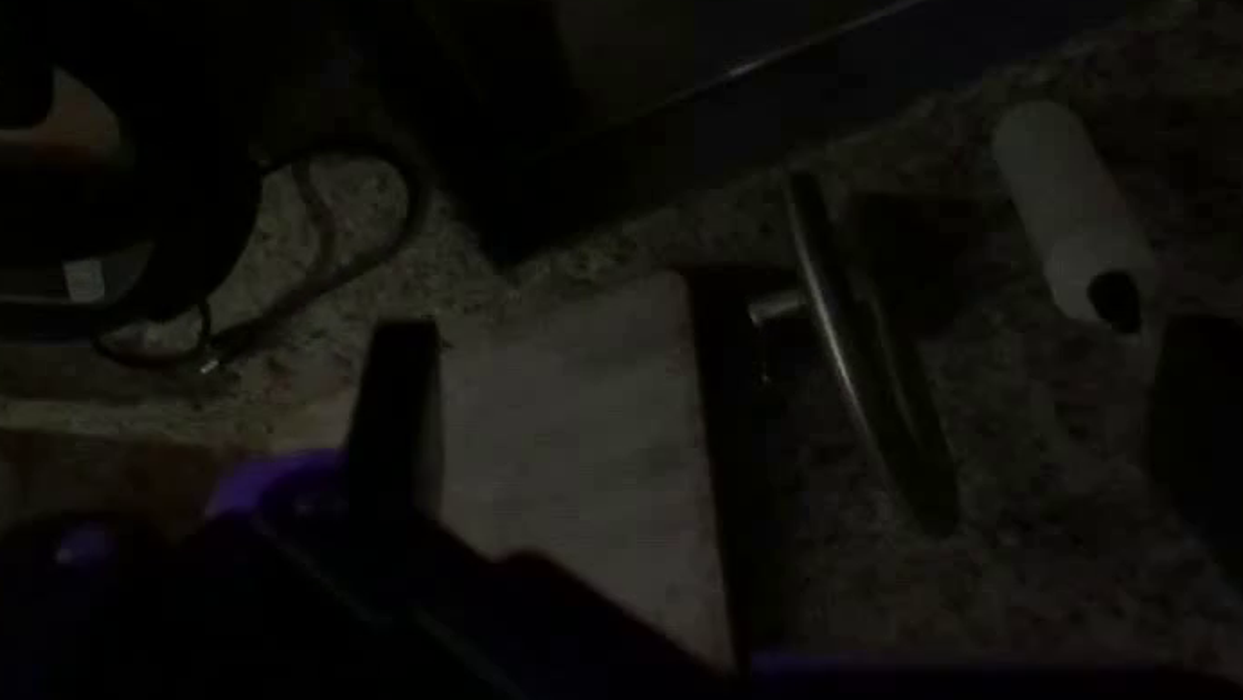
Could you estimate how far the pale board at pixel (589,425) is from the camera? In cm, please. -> About 93.1 cm.
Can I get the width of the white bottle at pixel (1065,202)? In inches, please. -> I'd estimate 2.5 in.
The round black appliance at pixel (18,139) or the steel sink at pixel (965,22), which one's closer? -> The closer one is the round black appliance.
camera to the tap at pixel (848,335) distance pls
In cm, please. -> The tap at pixel (848,335) sits about 63.2 cm away.
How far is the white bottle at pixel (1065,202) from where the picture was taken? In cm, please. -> Maybe 83.2 cm.
